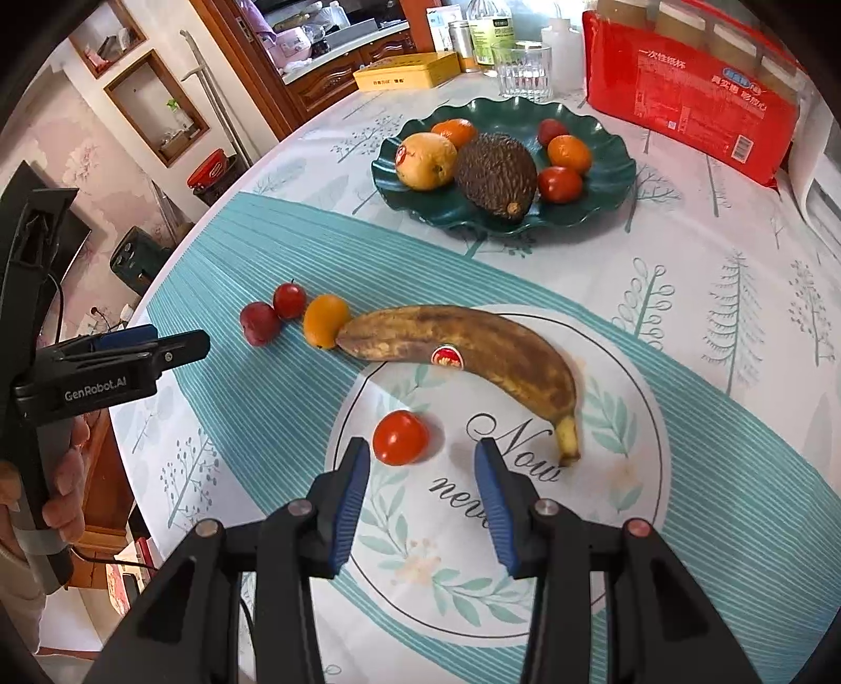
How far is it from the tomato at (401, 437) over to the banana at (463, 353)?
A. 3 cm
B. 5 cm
B
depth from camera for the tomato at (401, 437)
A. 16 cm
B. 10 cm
A
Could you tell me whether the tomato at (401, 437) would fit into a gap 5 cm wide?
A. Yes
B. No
A
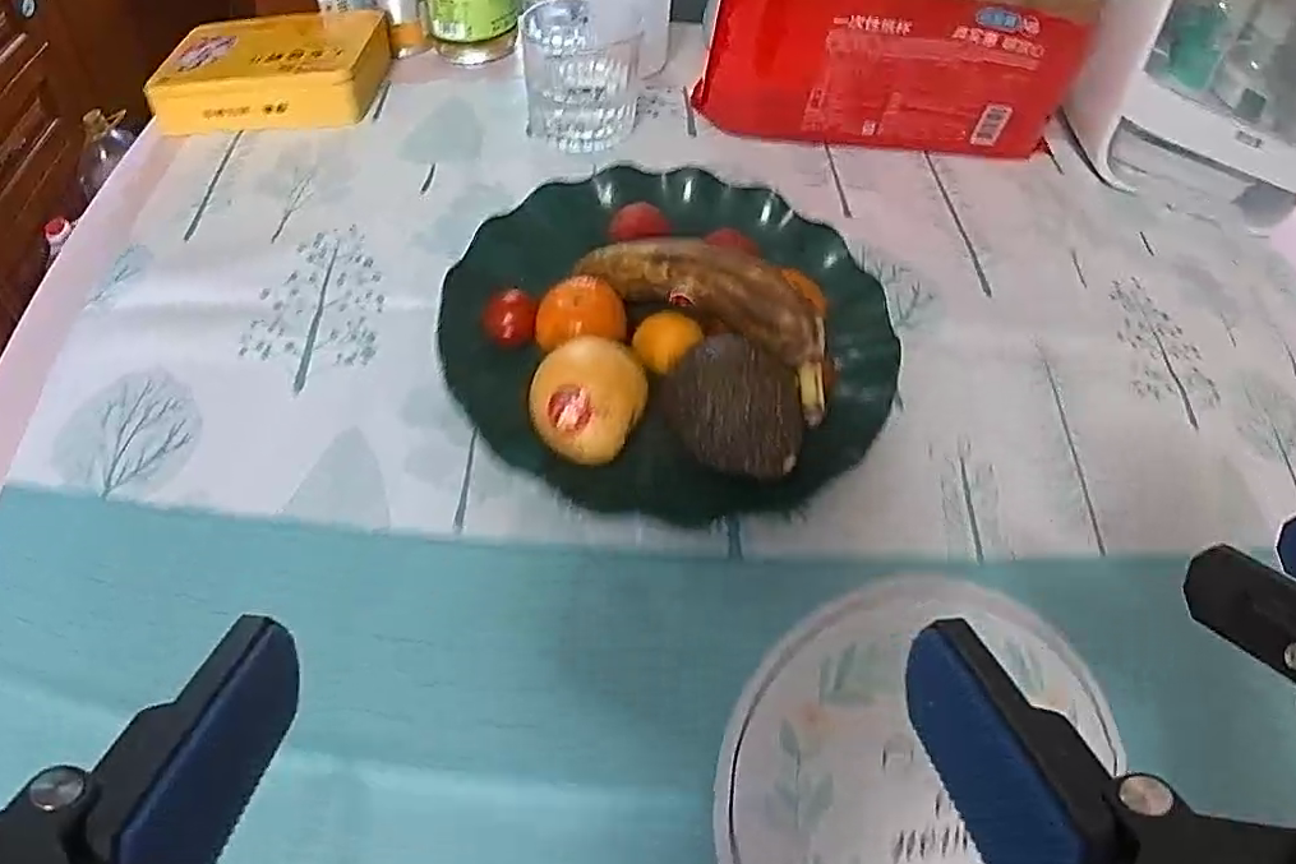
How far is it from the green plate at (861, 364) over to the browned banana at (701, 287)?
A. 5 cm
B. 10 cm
B
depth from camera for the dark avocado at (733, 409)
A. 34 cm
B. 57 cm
A
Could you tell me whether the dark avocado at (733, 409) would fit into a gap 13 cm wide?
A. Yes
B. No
A
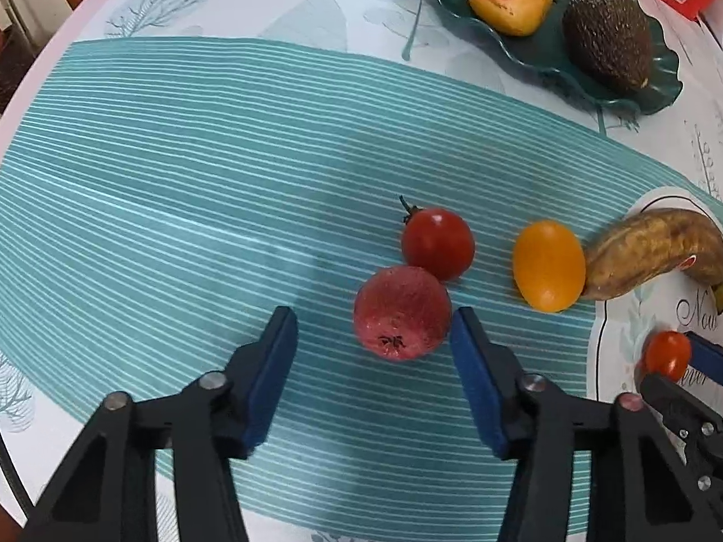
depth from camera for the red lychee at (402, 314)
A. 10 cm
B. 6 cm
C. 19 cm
A
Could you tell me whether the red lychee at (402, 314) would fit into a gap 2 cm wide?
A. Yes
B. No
B
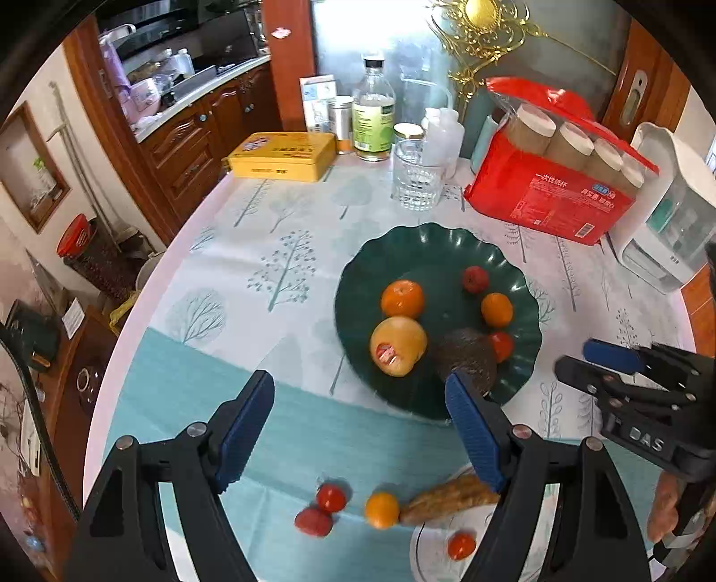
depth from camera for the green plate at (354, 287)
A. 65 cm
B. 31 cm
B
